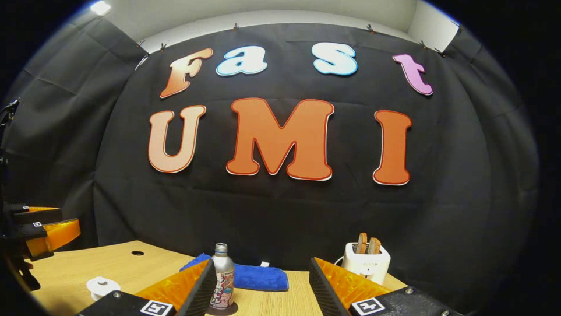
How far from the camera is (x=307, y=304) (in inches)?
12.70

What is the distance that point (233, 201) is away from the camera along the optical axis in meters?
0.60

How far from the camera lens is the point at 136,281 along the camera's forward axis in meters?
0.28

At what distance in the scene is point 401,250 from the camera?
479 mm

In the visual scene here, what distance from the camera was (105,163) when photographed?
0.68 metres

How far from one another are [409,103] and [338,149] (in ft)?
1.29

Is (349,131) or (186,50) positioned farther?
(186,50)

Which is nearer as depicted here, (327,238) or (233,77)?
(327,238)

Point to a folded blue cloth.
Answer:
[258,279]

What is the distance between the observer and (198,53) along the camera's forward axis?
0.85m

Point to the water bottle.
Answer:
(223, 281)

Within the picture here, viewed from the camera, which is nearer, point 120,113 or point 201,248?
point 201,248

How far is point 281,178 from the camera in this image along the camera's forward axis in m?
0.59

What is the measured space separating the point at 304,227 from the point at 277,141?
33.0 cm

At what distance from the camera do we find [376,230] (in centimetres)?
51.5

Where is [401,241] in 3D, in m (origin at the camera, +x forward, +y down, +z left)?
(0.486, 0.304, -0.435)

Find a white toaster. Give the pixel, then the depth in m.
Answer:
[366, 264], 0.333 m

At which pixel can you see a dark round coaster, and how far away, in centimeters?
(229,311), 26.6 centimeters

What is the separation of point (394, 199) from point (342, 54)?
0.70m

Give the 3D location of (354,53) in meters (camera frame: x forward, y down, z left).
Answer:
(0.679, -0.554, -0.348)

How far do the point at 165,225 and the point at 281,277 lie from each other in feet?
1.67
